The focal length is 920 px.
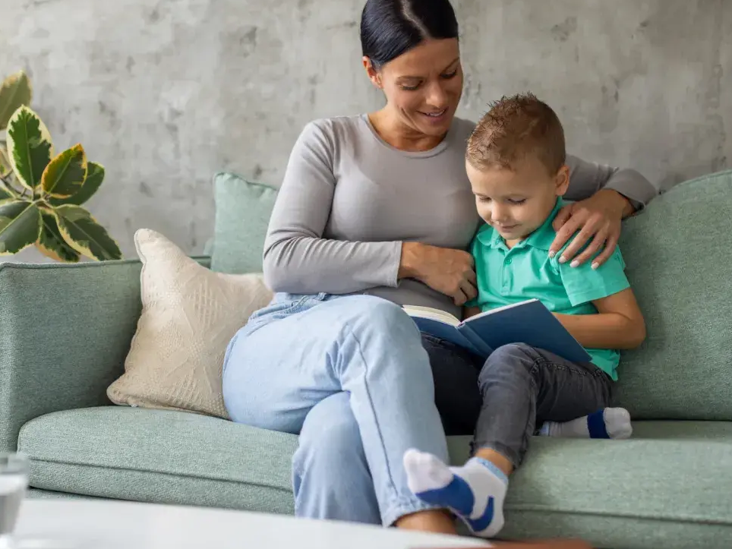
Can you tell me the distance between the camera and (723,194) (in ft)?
6.07

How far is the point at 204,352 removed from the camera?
6.00 ft

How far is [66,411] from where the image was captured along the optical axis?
1718 mm

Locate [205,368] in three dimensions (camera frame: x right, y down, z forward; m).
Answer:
(-0.32, 0.19, 1.81)

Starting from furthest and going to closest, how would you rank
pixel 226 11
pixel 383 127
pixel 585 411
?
pixel 226 11 > pixel 383 127 > pixel 585 411

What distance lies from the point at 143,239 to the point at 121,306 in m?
0.18

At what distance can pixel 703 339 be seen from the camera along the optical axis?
1.78m

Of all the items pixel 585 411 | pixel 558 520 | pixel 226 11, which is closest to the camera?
pixel 558 520

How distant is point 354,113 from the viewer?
246 centimetres

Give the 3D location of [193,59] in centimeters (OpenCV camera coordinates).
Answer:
(-49, -61, 260)

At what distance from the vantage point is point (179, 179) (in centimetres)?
262

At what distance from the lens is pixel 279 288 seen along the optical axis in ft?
5.87

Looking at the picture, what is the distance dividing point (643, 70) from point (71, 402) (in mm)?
1517

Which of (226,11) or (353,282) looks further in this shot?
(226,11)

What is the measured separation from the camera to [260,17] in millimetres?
2542

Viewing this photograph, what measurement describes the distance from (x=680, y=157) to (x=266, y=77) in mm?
1083

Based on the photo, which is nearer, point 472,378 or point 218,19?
point 472,378

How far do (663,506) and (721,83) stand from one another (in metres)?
1.26

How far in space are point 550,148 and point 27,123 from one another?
132cm

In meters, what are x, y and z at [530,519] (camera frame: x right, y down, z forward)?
(0.23, 0.35, 1.33)

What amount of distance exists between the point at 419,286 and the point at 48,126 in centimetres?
147

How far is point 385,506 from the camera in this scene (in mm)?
1210

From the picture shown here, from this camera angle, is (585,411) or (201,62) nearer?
(585,411)
